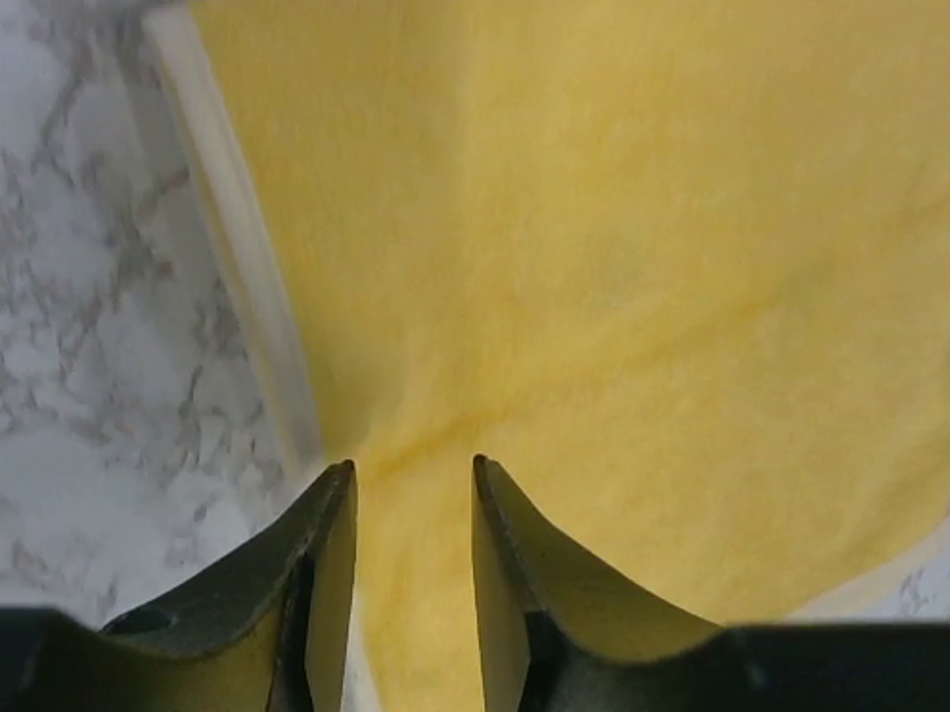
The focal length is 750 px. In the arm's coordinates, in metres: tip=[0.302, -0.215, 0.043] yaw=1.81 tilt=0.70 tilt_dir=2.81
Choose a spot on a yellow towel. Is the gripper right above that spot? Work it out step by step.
Yellow towel: pixel (613, 211)
Where the gripper would land: (365, 439)
Error right in the picture ≈ 0.064 m
Error up in the picture ≈ 0.048 m
Picture right, in the arm's axes = (cos(yaw), sin(yaw)) = (cos(1.81), sin(1.81)) = (-0.237, 0.972)
Picture up, in the arm's axes = (-sin(yaw), cos(yaw)) = (-0.972, -0.237)
Move = error right × picture right + error up × picture up = 0.064 × (-0.237, 0.972) + 0.048 × (-0.972, -0.237) = (-0.062, 0.051) m
Goal = tip + move = (0.302, -0.215) + (-0.062, 0.051) = (0.240, -0.164) m
Distance to move = √((-0.062)² + 0.051²) = 0.080 m
Lined up (within 0.02 m)? 0.080 ≥ 0.02, so no
